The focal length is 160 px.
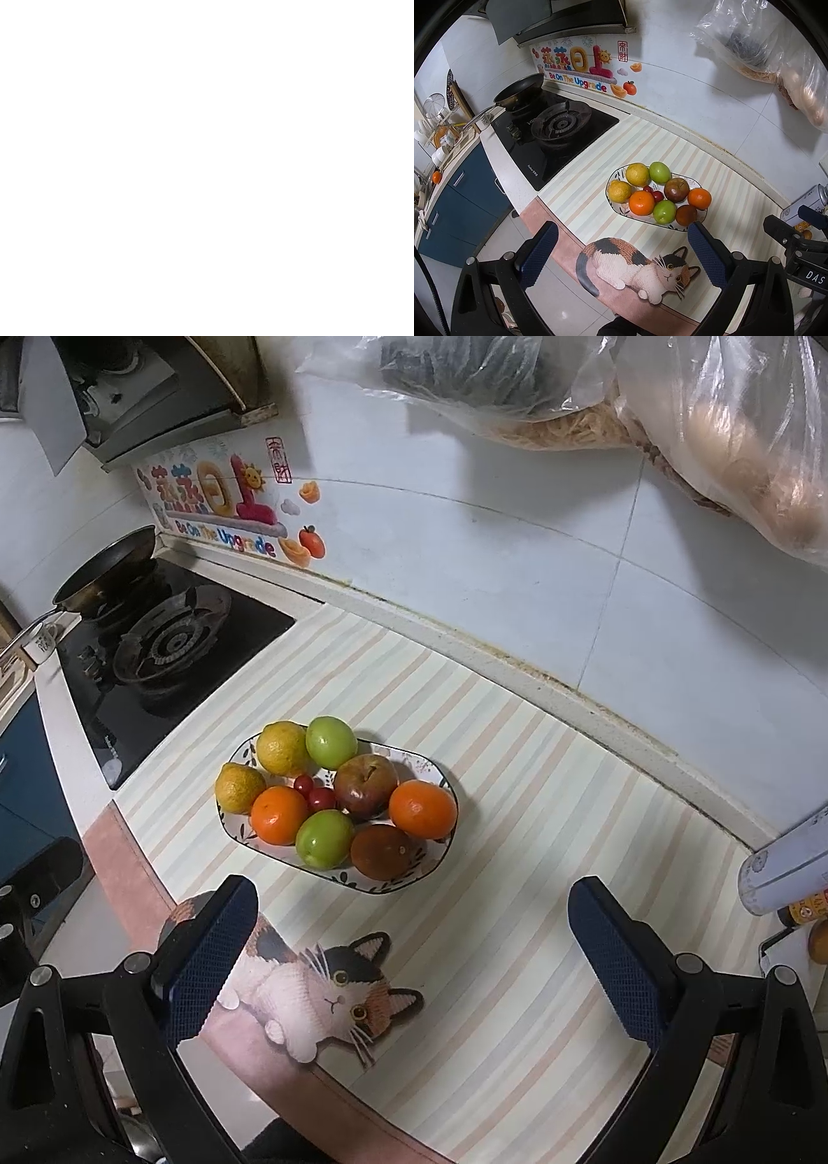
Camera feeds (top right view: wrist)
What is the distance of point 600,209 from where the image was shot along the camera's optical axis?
16.40 inches

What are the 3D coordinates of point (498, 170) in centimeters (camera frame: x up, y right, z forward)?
(2.2, -50.4, 50.3)

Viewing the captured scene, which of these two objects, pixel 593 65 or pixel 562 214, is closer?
pixel 562 214

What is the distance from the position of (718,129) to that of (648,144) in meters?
0.246

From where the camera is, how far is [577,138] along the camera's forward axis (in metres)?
0.555

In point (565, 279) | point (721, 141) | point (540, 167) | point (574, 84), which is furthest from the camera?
point (565, 279)

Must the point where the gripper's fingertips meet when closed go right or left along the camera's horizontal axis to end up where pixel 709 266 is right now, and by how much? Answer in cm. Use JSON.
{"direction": "right", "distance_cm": 5.3}

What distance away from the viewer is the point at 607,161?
1.637 feet

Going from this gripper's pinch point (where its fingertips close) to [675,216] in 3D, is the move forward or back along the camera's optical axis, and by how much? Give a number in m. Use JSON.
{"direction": "forward", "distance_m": 0.225}

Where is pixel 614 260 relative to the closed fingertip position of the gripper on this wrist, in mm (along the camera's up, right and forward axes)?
(-168, -18, 214)

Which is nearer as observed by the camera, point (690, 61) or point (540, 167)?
point (690, 61)

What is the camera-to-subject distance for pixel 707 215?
391 mm

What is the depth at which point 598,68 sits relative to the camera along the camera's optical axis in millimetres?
544

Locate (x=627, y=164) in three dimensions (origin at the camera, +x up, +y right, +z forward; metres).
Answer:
(0.036, 0.019, 0.491)

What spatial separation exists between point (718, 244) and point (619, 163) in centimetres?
42.9

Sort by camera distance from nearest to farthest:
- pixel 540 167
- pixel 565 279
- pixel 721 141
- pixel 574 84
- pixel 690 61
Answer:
pixel 690 61 < pixel 721 141 < pixel 540 167 < pixel 574 84 < pixel 565 279

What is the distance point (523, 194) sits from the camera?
44.5 cm

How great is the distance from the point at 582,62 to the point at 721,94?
1.876 ft

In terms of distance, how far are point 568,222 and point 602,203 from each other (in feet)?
0.356

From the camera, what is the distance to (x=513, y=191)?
45.1cm

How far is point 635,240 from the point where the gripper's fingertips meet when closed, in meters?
0.272

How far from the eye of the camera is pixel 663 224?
1.169ft

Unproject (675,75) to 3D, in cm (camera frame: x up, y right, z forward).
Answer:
(30.0, 16.1, 38.7)

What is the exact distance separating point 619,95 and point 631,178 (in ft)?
1.290

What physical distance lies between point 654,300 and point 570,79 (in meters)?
0.973

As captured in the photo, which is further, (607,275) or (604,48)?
(604,48)

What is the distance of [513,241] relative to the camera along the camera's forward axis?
3.513 ft
